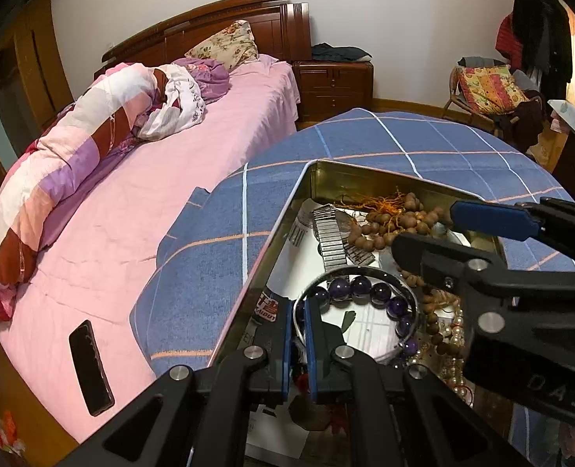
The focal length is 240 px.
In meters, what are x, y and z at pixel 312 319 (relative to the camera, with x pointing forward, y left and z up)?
(0.097, -0.010, -0.036)

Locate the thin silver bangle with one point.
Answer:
(366,271)

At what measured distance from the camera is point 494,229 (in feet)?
0.324

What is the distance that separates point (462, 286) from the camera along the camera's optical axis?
64 mm

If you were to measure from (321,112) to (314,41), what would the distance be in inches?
25.65

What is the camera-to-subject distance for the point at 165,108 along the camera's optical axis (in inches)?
27.62

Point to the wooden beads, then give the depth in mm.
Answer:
[394,223], 141 mm

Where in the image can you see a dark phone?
(91, 367)

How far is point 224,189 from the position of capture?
0.230 meters

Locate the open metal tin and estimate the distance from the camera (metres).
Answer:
[375,175], 0.168 metres

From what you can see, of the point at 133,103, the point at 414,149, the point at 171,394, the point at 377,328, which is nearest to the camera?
the point at 171,394

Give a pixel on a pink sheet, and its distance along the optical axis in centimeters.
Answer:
(143, 207), 47.2 centimeters

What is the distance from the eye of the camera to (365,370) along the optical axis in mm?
65

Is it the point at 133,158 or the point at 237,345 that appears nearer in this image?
the point at 237,345

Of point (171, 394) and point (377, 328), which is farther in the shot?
point (377, 328)

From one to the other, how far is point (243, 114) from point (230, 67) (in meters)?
0.780

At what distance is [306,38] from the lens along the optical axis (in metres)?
1.231

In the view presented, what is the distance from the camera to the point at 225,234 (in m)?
0.189

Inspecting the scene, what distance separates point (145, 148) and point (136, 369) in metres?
0.710

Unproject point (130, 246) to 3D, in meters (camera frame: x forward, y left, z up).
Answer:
(0.400, 0.307, -0.022)

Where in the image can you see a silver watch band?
[329, 239]

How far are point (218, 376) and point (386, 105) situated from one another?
86.88 inches

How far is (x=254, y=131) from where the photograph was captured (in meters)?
0.694
